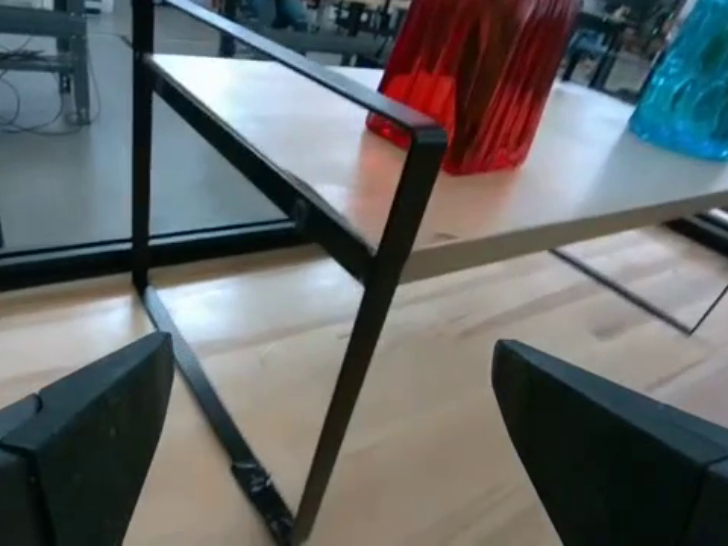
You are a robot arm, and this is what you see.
Operator: Is the blue vase at (709,97) within a radius of 0.5 m around the gripper fingertips? Reply YES or NO.
Robot: YES
Operator: fingertips to the red vase at (480,50), forward component along the gripper's pointing direction only? In m, please.
Robot: Roughly 0.093 m
Operator: Determine the lateral and vertical displacement of the end effector required to align it with the red vase at (480,50) in the gripper frame. In m, please.
Robot: Right 0.055 m; up 0.072 m
